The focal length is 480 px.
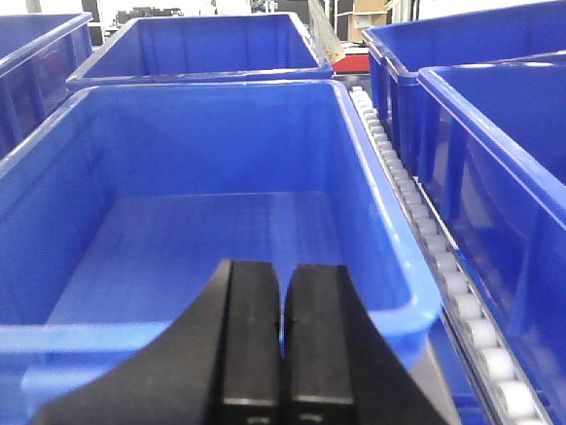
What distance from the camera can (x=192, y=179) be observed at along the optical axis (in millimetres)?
647

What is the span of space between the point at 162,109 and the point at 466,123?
0.354 m

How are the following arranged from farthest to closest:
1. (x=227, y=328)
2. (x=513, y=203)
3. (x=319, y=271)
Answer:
(x=513, y=203), (x=319, y=271), (x=227, y=328)

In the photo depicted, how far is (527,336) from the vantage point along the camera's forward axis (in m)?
0.419

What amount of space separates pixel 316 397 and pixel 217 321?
0.080ft

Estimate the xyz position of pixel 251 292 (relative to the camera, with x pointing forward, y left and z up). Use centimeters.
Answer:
(10.7, 0.7, -1.8)

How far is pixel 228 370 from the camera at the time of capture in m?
0.084

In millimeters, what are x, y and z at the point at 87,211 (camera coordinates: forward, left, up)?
(561, 230, 1)

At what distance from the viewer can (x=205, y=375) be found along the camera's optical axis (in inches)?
2.88

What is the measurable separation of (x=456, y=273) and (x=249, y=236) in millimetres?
238

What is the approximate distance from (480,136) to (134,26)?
0.760 metres

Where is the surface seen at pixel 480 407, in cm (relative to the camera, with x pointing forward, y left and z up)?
(41.9, -16.6, -16.3)

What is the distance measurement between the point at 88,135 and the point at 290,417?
553 millimetres

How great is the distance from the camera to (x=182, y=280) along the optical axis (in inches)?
20.25

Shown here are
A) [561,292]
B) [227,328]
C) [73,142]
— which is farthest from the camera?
[73,142]

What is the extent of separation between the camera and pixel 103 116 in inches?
23.16

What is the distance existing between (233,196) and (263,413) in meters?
0.584

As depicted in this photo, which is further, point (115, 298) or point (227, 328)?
point (115, 298)

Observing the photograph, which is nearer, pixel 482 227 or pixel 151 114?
pixel 482 227

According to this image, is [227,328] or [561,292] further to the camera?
[561,292]

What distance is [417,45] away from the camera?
938mm

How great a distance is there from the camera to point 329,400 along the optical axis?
7.6 cm

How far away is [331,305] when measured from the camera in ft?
0.332
